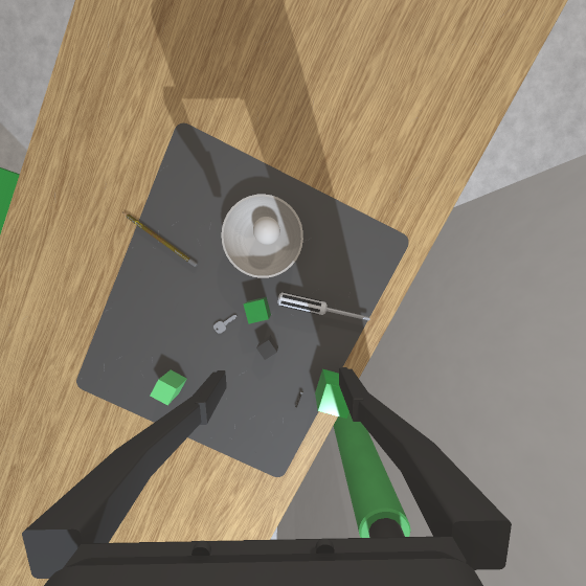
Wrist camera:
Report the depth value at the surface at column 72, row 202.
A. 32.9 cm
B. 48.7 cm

A. 32.9 cm

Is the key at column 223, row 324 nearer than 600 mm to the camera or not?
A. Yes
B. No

A. Yes

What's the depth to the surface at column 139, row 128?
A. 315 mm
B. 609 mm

A. 315 mm

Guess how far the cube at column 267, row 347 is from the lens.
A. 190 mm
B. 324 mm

B. 324 mm

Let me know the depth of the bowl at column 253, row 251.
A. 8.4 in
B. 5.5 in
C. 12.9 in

C. 12.9 in

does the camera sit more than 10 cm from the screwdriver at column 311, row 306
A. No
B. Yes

B. Yes

